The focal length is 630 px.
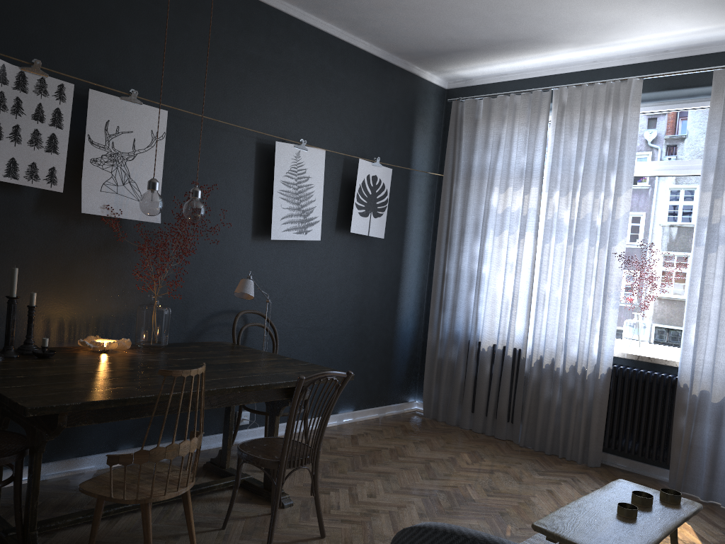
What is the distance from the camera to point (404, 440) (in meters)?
4.74

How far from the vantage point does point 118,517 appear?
296cm

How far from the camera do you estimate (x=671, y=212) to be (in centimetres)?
460

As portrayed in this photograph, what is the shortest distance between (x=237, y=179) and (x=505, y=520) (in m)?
2.62

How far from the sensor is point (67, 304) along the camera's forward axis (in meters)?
3.37

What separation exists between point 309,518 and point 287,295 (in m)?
1.77

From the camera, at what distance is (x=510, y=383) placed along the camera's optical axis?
500 cm

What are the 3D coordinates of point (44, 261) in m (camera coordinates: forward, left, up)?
(3.26, 1.65, 0.11)

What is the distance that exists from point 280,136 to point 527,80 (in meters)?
2.21

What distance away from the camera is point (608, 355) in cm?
448

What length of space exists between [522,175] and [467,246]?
2.43 feet

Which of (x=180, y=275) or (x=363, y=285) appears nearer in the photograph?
(x=180, y=275)

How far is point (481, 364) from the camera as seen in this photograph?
16.9 feet

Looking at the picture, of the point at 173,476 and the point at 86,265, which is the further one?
the point at 86,265

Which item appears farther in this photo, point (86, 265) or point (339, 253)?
point (339, 253)

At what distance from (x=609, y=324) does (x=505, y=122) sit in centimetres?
184

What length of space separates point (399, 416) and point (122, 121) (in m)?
3.34

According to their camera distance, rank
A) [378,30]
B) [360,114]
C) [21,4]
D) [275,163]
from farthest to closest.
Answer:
[360,114], [378,30], [275,163], [21,4]

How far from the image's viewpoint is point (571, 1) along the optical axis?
12.5 feet

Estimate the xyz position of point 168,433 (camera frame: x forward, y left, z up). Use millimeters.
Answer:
(3899, 1207, -938)

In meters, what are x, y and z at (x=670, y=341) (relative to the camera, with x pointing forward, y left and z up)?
(4.57, -2.24, -0.43)

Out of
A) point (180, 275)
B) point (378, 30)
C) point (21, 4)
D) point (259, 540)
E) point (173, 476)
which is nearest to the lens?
point (173, 476)

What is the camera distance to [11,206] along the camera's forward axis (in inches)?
123
